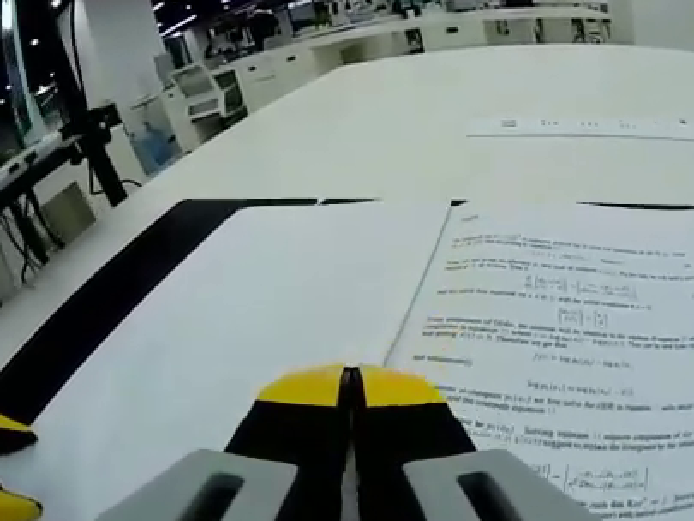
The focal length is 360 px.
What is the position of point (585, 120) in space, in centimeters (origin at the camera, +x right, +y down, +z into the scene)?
(23.7, -12.9, 28.1)

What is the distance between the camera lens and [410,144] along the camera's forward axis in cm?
32.8

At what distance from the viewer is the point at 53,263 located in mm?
342

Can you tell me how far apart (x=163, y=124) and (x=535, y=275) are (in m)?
4.183

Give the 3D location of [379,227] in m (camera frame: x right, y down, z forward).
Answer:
(0.020, -0.020, 0.216)

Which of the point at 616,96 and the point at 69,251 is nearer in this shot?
the point at 616,96

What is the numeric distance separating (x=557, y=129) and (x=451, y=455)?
12.53 inches

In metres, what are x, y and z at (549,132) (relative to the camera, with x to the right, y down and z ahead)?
(0.185, -0.110, 0.277)

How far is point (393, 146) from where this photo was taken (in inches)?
13.07

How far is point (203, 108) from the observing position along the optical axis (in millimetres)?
2799

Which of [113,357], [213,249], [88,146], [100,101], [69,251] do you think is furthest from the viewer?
[100,101]

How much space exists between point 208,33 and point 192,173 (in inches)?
217.39

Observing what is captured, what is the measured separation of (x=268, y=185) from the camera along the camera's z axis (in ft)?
1.089

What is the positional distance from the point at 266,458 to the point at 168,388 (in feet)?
0.383

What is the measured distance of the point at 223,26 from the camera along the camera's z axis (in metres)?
4.347

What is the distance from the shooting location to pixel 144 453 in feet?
0.411

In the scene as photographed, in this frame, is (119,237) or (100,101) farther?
(100,101)

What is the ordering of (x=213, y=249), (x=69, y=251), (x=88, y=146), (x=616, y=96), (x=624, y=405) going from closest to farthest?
(x=624, y=405)
(x=213, y=249)
(x=616, y=96)
(x=69, y=251)
(x=88, y=146)

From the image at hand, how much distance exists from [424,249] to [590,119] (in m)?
0.259

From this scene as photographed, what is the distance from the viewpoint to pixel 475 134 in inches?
12.27

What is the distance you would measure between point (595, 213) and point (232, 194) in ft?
1.017

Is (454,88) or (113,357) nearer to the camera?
(113,357)

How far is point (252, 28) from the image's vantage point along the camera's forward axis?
3974 millimetres
